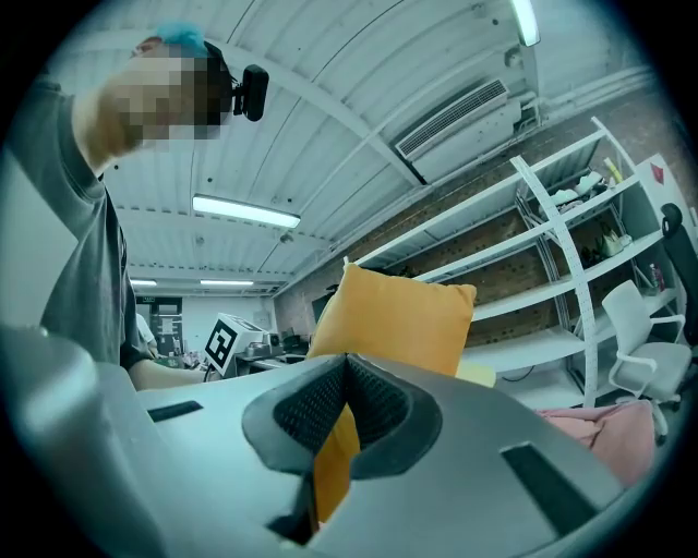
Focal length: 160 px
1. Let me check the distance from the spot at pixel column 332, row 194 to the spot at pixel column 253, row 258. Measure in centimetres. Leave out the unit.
231.7
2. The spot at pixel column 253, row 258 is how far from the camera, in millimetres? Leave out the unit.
3266
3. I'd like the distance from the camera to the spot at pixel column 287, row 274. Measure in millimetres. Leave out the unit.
4555
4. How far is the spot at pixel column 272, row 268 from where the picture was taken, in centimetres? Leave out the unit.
400.3
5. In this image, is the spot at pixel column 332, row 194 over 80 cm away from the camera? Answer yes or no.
yes
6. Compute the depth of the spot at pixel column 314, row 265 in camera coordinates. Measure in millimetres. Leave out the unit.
3473
